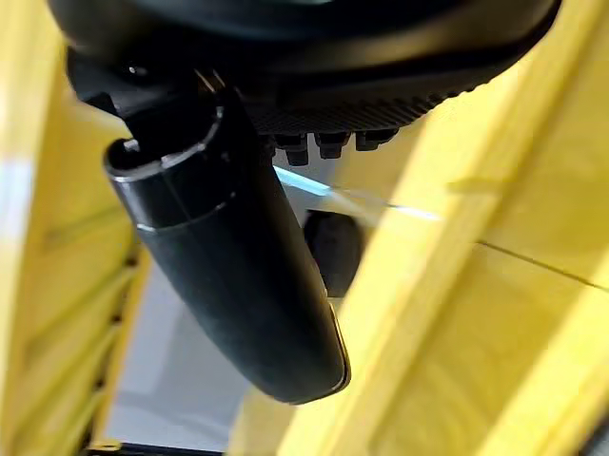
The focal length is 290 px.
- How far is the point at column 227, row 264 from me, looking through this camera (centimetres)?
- It's 6.5 cm away.
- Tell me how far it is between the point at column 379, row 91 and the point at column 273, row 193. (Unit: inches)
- Straight line: 1.2 in.
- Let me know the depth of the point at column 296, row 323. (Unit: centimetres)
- About 7.9 cm from the camera.
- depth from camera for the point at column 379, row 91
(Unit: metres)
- I'd estimate 0.058 m.
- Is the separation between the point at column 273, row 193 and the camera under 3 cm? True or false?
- False
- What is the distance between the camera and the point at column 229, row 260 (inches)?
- It's about 2.6 in away.
